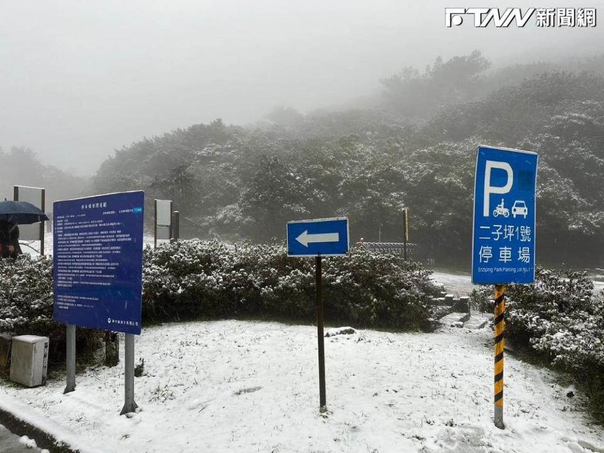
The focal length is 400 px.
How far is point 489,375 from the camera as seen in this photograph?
5.04m

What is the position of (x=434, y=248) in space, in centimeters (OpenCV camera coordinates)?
(871, 143, 2658)

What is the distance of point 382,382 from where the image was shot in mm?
4660

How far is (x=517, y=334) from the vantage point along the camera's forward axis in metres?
6.38

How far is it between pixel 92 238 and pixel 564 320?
6051 millimetres

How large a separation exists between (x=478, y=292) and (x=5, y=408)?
7.42 metres

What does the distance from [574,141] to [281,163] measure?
788 inches

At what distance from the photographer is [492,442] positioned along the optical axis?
3.50 meters

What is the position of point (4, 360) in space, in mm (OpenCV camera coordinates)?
(-3877, 1752, 5270)

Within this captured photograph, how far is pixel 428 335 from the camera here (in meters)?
6.98

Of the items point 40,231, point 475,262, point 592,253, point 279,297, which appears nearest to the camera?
point 475,262

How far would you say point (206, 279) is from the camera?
25.2ft

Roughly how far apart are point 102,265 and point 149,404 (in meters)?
1.58

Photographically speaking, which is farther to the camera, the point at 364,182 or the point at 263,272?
the point at 364,182

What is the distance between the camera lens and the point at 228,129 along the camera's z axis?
45.1m

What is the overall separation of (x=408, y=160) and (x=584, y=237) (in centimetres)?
1207

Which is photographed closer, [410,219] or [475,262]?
[475,262]

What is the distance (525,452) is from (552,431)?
0.59 meters

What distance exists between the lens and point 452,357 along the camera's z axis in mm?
5672

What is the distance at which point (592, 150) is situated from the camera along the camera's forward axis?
27438mm

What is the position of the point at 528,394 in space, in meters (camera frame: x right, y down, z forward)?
(2.59, 1.91, 4.61)

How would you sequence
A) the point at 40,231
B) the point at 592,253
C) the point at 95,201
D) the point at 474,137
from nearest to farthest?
the point at 95,201
the point at 40,231
the point at 592,253
the point at 474,137
